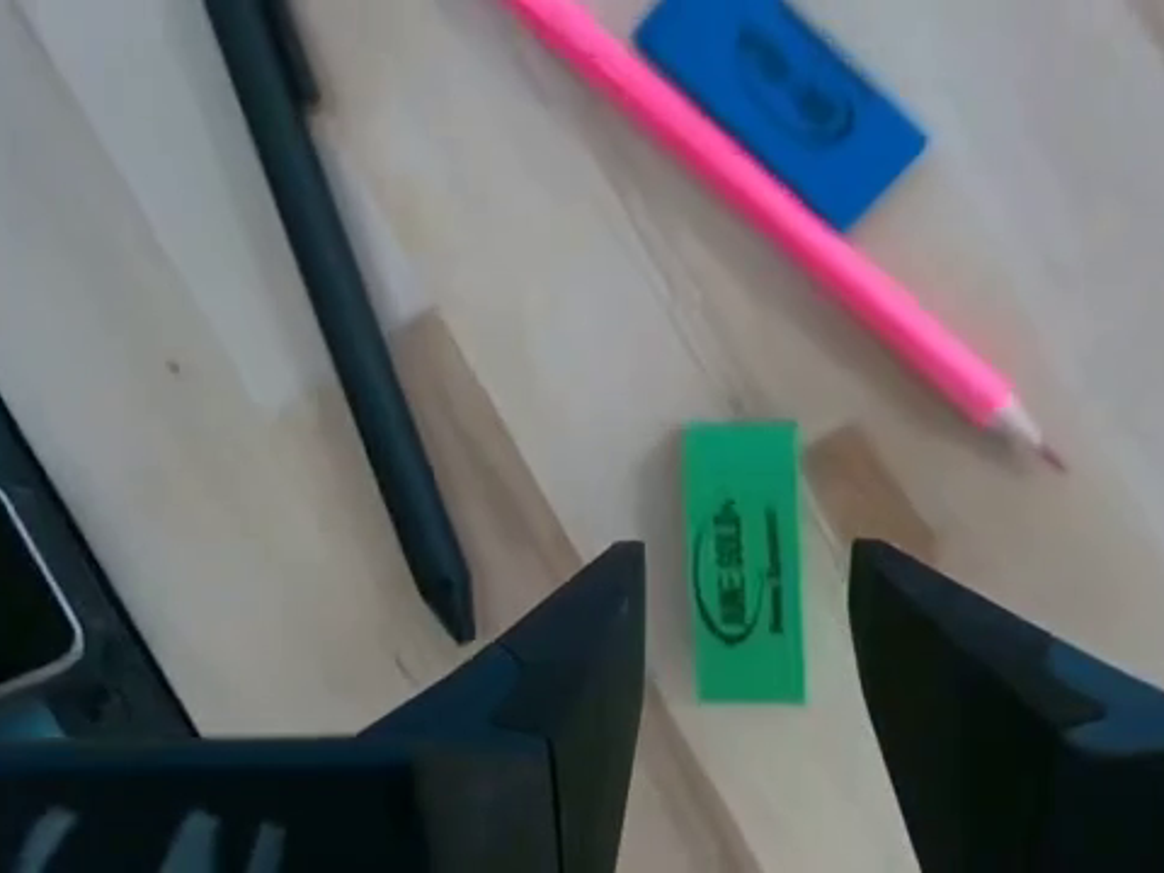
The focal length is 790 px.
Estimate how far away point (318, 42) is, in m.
0.143
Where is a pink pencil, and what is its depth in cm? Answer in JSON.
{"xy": [777, 217], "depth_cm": 12.8}
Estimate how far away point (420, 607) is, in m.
0.152
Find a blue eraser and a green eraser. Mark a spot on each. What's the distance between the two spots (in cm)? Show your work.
Blue eraser: at (777, 103), depth ≈ 12.7 cm
Green eraser: at (743, 566), depth ≈ 13.7 cm
Offset across the image ≈ 7.7 cm
Depth offset = 13.7 - 12.7 = 1.0 cm
Total distance = √(offset across the image² + depth offset²) = √(7.7² + 1.0²) = 7.8 cm
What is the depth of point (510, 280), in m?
0.142
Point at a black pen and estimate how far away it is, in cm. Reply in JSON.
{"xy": [340, 316], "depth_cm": 14.2}
